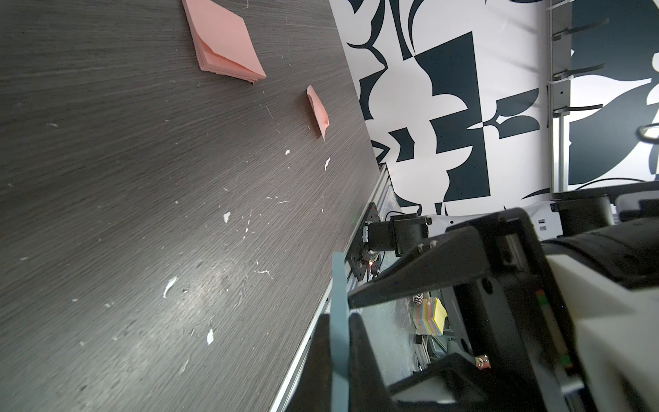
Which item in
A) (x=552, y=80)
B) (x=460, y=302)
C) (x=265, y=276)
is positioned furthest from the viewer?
(x=552, y=80)

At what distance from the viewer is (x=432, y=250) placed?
11.5 cm

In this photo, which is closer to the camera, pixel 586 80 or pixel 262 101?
pixel 262 101

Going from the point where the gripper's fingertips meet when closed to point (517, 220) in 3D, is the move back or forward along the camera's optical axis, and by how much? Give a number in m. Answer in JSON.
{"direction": "forward", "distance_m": 0.018}

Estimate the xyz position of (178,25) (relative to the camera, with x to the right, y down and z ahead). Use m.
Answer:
(-0.152, -0.157, 0.223)

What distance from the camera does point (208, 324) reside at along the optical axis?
0.688 feet

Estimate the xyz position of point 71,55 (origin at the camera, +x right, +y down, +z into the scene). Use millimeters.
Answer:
(-178, -90, 155)

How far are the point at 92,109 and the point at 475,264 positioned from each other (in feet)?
0.843

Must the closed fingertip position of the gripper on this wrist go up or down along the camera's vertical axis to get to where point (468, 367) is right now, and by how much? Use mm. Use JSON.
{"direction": "down", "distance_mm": 41}

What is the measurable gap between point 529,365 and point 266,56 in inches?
15.33

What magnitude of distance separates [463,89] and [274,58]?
1.635 ft

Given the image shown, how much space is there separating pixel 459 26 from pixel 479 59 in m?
0.088

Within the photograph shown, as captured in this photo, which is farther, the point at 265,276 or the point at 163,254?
the point at 265,276

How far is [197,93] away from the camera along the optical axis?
0.754 ft

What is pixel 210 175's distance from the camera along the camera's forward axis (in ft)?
0.757

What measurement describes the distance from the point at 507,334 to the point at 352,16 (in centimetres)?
71.9

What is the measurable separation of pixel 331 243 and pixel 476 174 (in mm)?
523

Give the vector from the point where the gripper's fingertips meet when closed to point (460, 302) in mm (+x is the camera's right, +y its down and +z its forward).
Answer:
(78, 11, 49)

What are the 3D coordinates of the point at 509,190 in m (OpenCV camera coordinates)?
(0.504, -0.021, 0.670)

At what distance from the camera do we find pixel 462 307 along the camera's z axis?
0.471ft

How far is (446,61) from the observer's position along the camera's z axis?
58.3cm

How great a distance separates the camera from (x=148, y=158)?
18.6 centimetres

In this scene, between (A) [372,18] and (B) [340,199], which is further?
(A) [372,18]

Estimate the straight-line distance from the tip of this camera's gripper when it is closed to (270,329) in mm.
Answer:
212

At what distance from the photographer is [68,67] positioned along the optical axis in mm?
153

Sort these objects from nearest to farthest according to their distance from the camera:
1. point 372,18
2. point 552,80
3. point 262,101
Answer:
point 262,101 < point 552,80 < point 372,18

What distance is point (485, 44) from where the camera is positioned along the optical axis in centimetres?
54.0
